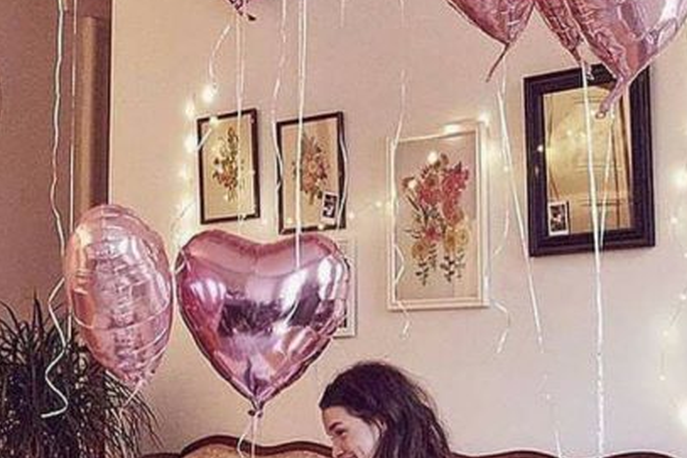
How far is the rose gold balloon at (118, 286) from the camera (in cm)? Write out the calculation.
Edges: (88, 210), (146, 382)
Real size ≈ 30.7 cm
Size in the image = √((146 - 88)² + (382 - 210)²) = 182 px
Focal length ≈ 1310 px
Distance from the camera = focal length × real size / size in the image = 1310 × 30.7 / 182 = 221.0 cm
